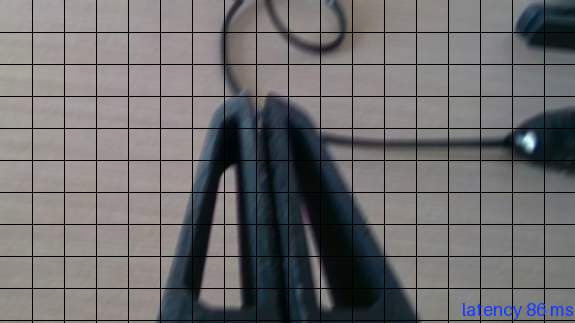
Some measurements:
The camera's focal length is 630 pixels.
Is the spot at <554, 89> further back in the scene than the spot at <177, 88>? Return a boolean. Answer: true
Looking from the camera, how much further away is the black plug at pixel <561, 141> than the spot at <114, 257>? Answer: 63 mm
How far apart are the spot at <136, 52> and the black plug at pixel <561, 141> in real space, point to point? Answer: 217 mm
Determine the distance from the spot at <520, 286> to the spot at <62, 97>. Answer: 228 mm
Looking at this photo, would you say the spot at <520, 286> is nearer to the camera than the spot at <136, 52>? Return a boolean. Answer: true
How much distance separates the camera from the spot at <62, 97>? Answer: 304 mm
